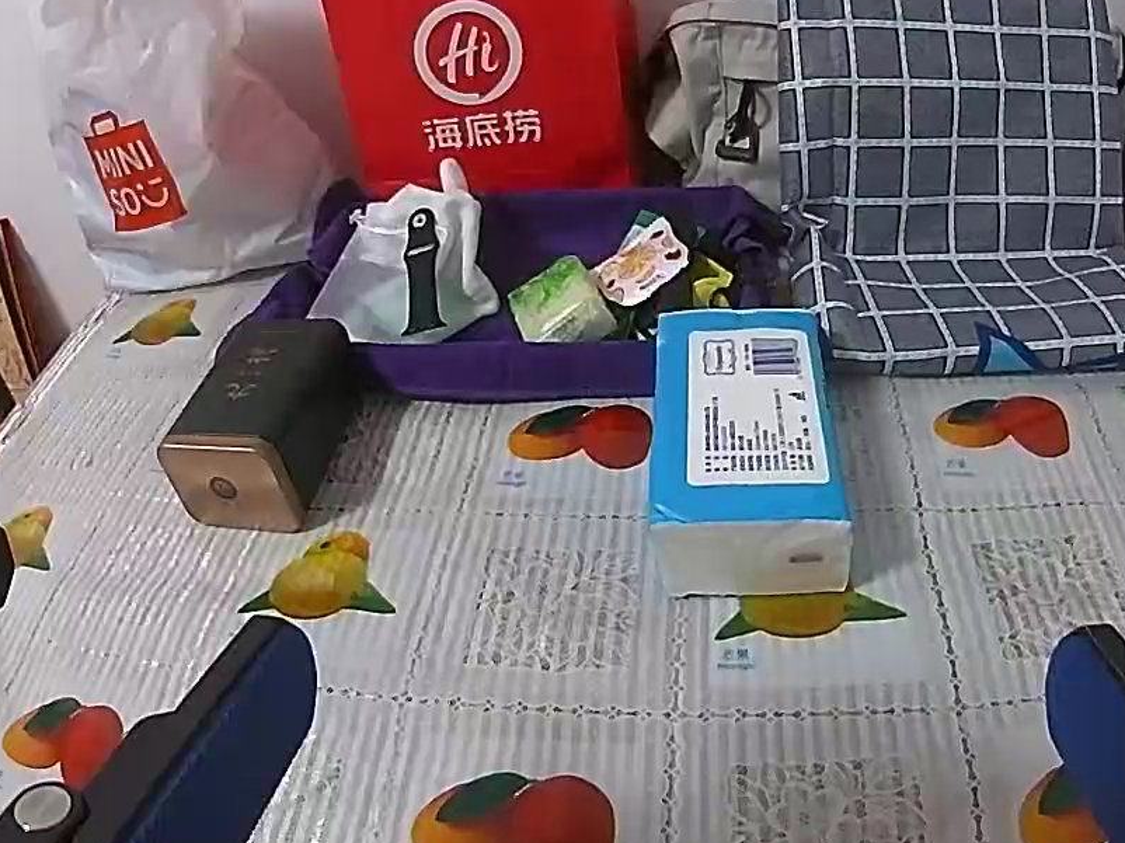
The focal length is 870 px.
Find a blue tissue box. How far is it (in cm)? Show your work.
Location: (746, 473)
Endpoints: (651, 455), (836, 449)
Size in the image = √((836 - 651)² + (455 - 449)²) = 185 px
Actual size ≈ 8.6 cm
Distance = focal length × actual size / size in the image = 870 × 8.6 / 185 = 40.4 cm
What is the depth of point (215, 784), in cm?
7.9
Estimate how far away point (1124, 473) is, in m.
0.448
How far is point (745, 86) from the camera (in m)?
0.628
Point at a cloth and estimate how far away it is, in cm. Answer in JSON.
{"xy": [948, 111], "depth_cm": 57.8}
